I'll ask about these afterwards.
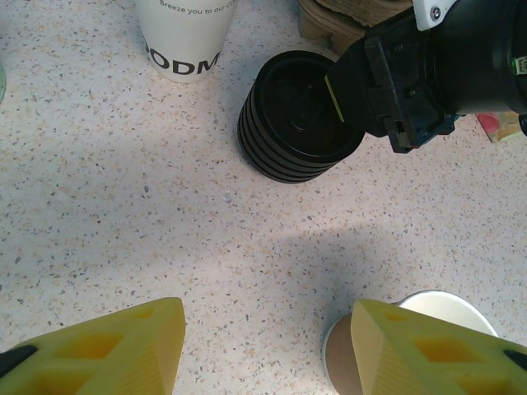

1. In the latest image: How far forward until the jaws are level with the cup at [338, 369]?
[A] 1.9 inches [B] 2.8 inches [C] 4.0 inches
[B] 2.8 inches
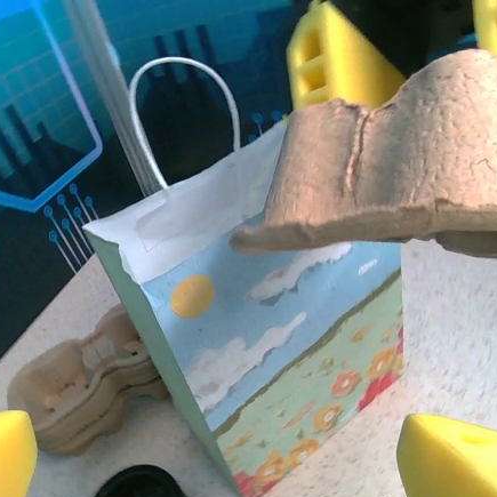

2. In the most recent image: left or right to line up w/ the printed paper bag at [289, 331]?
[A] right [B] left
[A] right
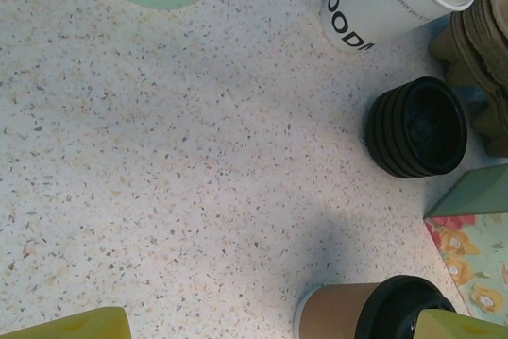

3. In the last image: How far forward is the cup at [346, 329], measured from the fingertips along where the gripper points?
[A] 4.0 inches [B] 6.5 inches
[A] 4.0 inches
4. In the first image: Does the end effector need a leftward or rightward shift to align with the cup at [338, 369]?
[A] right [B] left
[A] right
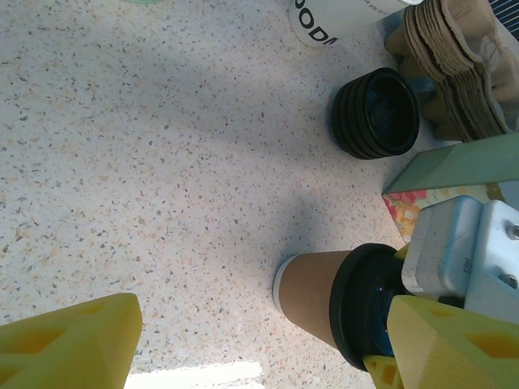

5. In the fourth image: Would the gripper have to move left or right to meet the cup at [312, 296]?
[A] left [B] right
[B] right
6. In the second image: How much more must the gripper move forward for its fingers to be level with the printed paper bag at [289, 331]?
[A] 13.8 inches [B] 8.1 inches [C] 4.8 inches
[B] 8.1 inches
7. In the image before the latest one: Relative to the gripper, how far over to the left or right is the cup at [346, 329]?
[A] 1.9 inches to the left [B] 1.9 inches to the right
[B] 1.9 inches to the right
